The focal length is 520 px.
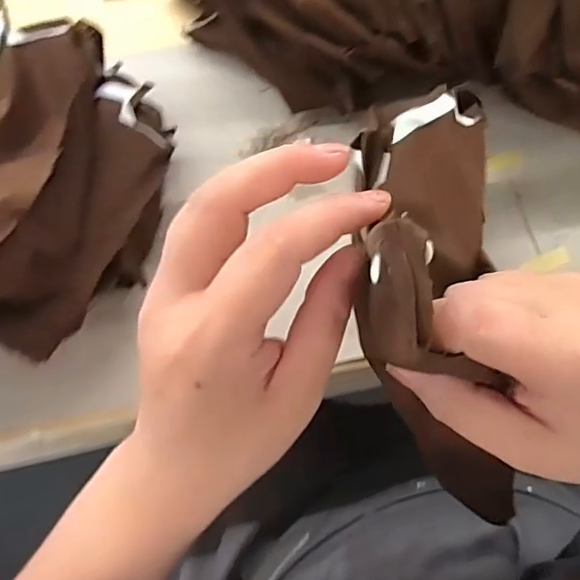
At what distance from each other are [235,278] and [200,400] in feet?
0.14

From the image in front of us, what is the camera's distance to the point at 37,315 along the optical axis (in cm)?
38.2

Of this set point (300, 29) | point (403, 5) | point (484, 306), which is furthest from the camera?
point (300, 29)

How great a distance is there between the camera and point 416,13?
386mm

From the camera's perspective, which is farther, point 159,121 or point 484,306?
point 159,121

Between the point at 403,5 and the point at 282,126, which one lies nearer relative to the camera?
the point at 403,5

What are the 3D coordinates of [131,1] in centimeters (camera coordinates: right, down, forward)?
(-17.1, -32.1, 57.6)

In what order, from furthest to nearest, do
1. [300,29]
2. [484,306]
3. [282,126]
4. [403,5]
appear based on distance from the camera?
[282,126]
[300,29]
[403,5]
[484,306]

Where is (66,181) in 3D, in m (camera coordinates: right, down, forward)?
(-0.143, -0.076, 0.374)

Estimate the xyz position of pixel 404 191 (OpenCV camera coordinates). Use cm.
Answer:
(7.1, -6.1, 30.7)

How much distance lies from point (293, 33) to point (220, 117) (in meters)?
0.12

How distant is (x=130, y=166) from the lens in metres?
0.42

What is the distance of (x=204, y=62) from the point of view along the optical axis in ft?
1.77

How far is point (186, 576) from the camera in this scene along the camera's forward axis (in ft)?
1.68

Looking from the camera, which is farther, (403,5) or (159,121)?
(159,121)

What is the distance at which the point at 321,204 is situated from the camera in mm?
179

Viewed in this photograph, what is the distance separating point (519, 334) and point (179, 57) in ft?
1.62

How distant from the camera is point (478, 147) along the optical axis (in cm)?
37.1

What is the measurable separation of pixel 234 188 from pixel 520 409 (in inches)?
5.13

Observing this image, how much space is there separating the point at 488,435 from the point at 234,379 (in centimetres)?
9.4

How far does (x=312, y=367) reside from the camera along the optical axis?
20.0 cm

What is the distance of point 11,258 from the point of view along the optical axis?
357 mm

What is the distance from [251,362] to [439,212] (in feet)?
0.60
